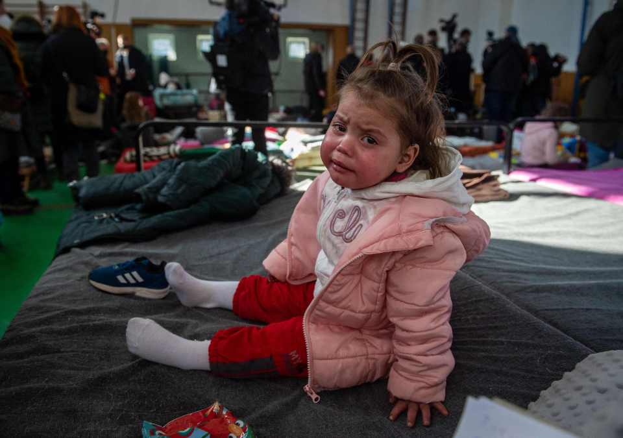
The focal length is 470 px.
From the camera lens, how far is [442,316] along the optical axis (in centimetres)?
96

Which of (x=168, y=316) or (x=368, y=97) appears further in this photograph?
(x=168, y=316)

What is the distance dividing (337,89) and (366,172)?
0.30m

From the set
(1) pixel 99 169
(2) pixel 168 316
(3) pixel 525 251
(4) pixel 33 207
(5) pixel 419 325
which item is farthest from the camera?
(1) pixel 99 169

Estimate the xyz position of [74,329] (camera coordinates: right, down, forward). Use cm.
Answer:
(-64, 30, 127)

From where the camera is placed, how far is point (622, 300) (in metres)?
1.36

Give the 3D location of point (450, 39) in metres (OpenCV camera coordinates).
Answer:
(2.19, -2.82, 7.41)

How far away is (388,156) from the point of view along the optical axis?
1.03 meters

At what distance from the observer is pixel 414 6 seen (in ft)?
33.6

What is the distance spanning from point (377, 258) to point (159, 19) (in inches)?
387

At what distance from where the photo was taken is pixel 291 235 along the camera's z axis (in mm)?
1402

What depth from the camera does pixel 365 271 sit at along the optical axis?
1040 mm

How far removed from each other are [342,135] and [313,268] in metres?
0.46

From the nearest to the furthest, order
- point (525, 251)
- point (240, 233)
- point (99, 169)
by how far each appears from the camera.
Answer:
point (525, 251), point (240, 233), point (99, 169)

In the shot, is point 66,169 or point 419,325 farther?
point 66,169

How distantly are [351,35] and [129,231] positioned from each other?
361 inches

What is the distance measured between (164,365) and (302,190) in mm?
1778

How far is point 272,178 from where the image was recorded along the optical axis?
2.69m

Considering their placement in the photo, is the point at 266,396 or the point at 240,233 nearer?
the point at 266,396

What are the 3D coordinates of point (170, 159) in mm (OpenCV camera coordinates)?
(-809, -338, 2695)

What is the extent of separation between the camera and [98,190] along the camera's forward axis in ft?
8.23

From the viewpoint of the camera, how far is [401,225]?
0.98 meters

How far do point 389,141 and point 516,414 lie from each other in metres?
0.73
